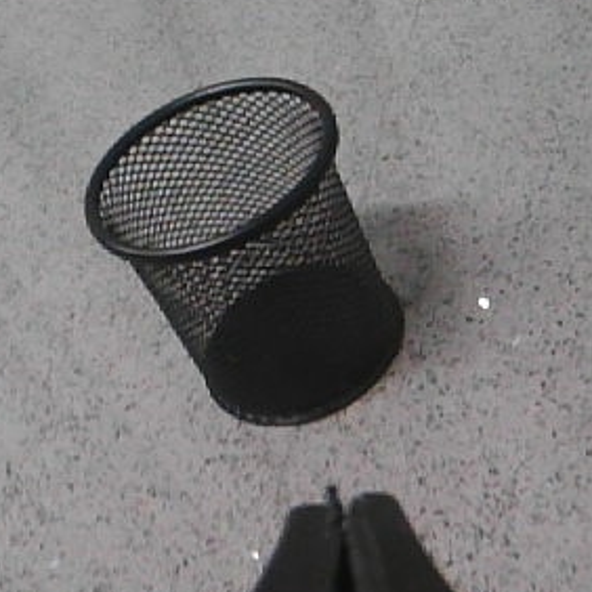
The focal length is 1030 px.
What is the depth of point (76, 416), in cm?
41.6
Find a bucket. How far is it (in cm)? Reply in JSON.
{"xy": [248, 248], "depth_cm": 31.5}
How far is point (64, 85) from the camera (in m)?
0.604
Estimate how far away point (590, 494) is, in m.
0.321
